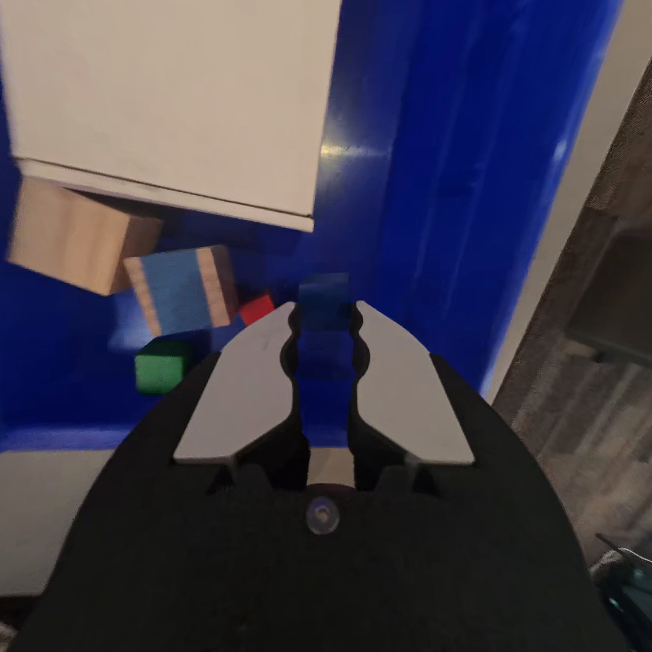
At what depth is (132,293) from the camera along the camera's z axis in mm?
165

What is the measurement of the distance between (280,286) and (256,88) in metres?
0.099

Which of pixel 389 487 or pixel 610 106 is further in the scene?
pixel 610 106

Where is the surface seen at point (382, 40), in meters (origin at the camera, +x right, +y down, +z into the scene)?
(0.030, -0.150, 0.144)

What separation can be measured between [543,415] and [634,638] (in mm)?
1825

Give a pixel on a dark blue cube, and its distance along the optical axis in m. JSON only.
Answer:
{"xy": [323, 300], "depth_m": 0.135}

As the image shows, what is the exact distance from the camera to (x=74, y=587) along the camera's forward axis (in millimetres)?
44

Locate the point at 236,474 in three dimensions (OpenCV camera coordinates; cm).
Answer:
(-2.0, 3.4, 6.2)

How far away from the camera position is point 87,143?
95 mm

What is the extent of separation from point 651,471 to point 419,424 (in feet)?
7.716

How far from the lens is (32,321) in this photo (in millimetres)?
139

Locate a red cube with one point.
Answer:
(257, 308)

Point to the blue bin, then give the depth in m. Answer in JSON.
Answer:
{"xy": [441, 176], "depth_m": 0.123}

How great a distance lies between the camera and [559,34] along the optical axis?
0.078 metres

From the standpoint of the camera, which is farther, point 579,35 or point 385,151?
point 385,151

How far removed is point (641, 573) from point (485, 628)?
10.017ft

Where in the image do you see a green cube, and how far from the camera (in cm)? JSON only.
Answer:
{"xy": [160, 367], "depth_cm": 15.7}

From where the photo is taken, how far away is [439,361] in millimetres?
90

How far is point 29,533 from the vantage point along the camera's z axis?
20.9 cm

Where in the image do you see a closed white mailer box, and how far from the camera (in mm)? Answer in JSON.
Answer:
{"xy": [169, 102], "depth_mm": 96}

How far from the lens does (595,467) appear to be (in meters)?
1.387

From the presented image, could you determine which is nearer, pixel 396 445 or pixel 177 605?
pixel 177 605
